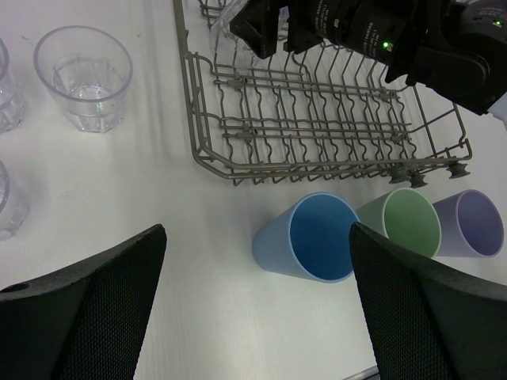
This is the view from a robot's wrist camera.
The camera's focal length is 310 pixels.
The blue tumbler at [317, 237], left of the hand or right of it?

right

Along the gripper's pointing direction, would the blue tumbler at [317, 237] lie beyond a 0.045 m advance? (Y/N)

Y

